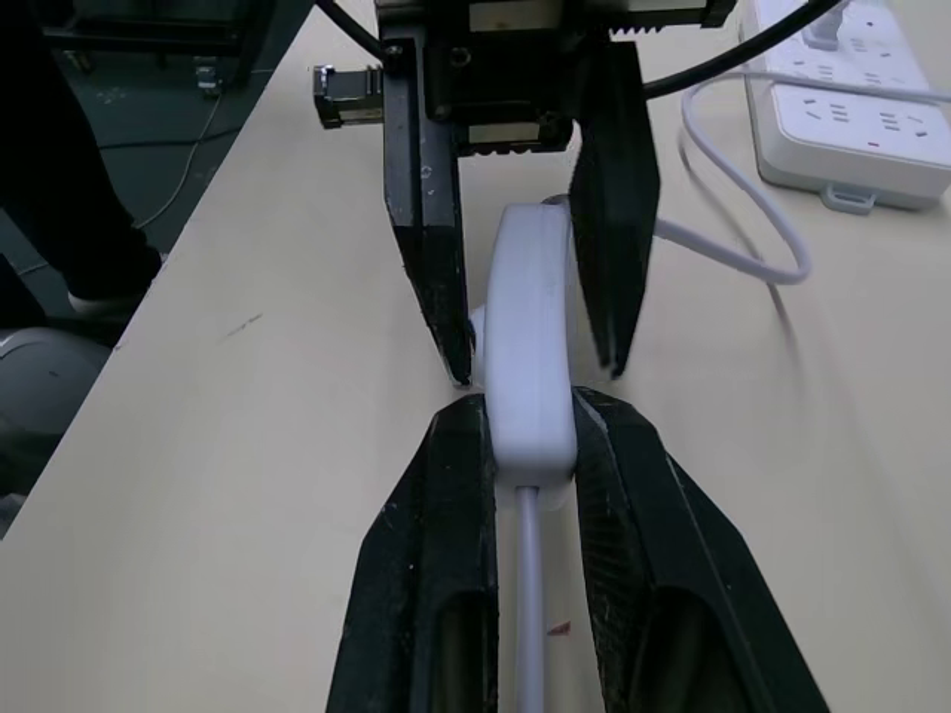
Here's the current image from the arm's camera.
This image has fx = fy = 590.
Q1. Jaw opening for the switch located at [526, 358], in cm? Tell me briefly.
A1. The span of the switch located at [526, 358] from edge to edge is 1.3 centimetres.

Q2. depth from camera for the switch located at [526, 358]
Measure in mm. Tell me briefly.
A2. Looking through the camera, the switch located at [526, 358] is about 90 millimetres away.

